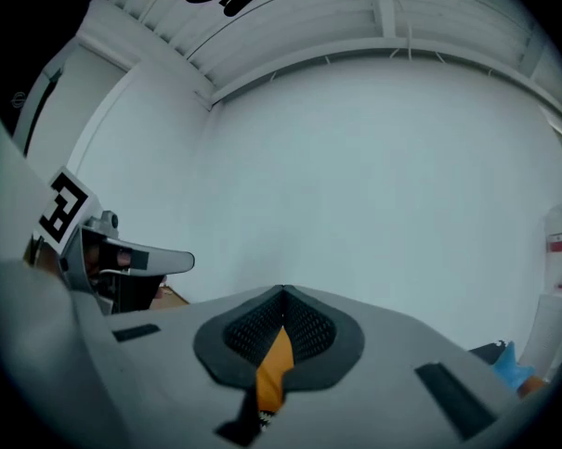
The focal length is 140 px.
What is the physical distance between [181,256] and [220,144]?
131.0 centimetres

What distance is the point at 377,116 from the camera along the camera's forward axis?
0.569 meters

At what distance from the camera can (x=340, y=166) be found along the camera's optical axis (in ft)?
2.092

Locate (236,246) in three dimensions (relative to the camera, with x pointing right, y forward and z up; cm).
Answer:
(-27.2, 83.4, -13.4)

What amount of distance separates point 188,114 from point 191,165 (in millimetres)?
603

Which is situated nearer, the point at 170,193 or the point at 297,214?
the point at 297,214

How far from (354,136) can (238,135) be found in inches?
35.72

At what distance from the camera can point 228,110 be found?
1236mm

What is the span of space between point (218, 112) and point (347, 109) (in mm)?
1444

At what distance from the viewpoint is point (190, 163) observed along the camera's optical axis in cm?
122.9

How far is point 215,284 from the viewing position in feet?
2.809

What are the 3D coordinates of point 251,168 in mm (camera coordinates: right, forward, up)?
(-202, 893, 378)

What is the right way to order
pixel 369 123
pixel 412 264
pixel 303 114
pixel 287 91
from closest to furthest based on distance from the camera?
pixel 412 264 < pixel 369 123 < pixel 303 114 < pixel 287 91

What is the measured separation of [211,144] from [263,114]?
1.938 feet

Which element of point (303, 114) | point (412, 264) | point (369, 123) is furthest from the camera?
point (303, 114)

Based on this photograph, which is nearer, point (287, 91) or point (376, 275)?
point (376, 275)

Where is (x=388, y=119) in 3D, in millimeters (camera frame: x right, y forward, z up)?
(601, 539, 586)

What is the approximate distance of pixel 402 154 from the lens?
1.641ft

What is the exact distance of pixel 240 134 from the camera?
1.030 metres

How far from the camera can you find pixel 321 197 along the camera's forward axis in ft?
2.160

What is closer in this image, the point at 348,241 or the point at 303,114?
the point at 348,241

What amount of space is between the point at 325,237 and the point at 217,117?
1.712 m

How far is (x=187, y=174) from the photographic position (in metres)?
1.206
